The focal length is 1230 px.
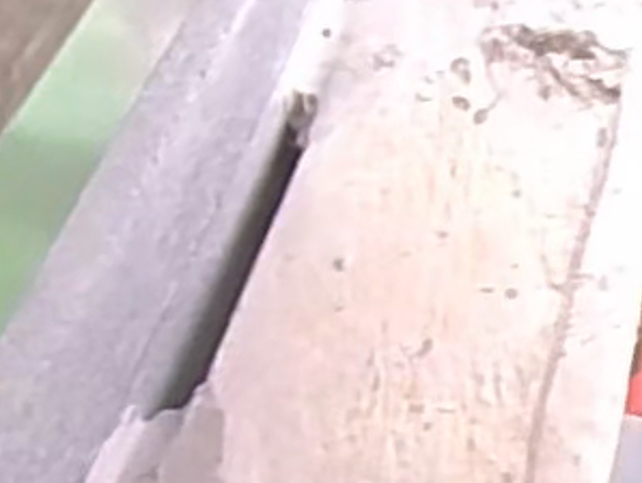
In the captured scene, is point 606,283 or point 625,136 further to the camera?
point 625,136

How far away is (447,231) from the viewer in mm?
529

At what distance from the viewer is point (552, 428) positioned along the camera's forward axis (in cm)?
46.0

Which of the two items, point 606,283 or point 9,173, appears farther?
point 9,173

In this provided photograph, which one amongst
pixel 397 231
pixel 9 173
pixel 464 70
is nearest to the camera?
pixel 397 231

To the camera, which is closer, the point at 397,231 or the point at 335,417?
the point at 335,417

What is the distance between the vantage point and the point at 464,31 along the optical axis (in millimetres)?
610

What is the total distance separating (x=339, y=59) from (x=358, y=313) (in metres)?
0.155

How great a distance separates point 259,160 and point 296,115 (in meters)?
0.043

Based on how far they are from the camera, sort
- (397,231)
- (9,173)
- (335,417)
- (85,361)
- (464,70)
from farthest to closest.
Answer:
1. (9,173)
2. (464,70)
3. (397,231)
4. (335,417)
5. (85,361)

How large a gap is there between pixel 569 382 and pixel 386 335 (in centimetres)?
7.6

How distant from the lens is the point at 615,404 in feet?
1.548

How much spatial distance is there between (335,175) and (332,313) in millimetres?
78

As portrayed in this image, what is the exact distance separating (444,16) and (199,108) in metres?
0.185

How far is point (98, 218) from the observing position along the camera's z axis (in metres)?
0.428

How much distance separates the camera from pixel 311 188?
0.550 m

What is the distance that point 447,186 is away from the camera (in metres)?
0.547

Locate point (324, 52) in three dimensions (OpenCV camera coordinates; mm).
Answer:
(2, -92, 608)

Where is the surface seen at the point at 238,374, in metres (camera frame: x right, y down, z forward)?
(-0.032, 0.052, 0.488)

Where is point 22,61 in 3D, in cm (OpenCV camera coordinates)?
(-4.0, -2.4, 16.9)

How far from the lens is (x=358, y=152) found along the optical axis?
563 millimetres

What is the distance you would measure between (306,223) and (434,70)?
113 millimetres

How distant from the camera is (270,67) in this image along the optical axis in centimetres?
55.4
